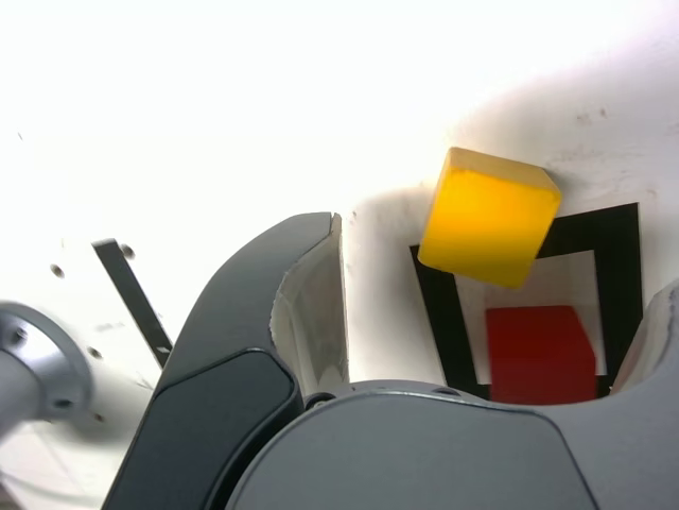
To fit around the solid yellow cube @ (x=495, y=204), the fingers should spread four centimetres.
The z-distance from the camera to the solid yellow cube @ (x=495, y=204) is fifteen centimetres.
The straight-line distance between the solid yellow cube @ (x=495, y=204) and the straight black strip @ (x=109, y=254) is twenty-three centimetres.
